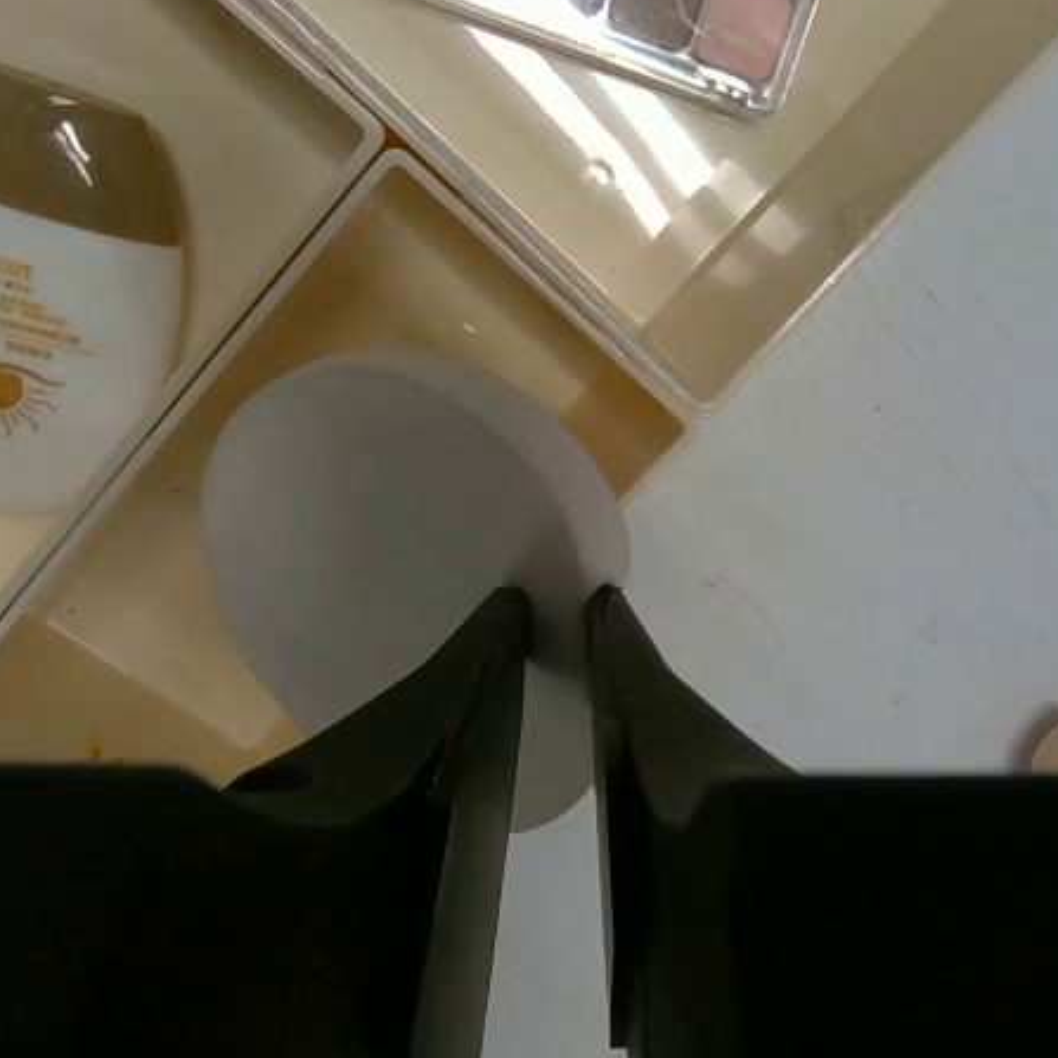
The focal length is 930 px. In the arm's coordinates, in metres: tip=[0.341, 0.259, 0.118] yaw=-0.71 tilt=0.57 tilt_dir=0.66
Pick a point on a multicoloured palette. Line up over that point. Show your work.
Multicoloured palette: pixel (694, 8)
Going straight down, the gripper lands at: (557, 609)
Offset right in the picture ≈ 0.038 m
Offset up in the picture ≈ 0.103 m
Picture right, in the arm's axes = (cos(yaw), sin(yaw)) = (cos(-0.71), sin(-0.71)) = (0.758, -0.652)
Picture up, in the arm's axes = (-sin(yaw), cos(yaw)) = (0.652, 0.758)
Move = offset right * picture right + offset up * picture up = 0.038 * (0.758, -0.652) + 0.103 * (0.652, 0.758) = (0.096, 0.053) m
New position = tip + move = (0.341, 0.259) + (0.096, 0.053) = (0.437, 0.312) m
Length of the move = sqrt(0.096^2 + 0.053^2) = 0.110 m
Lined up already (within 0.02 m)? 0.110 >= 0.02, so no
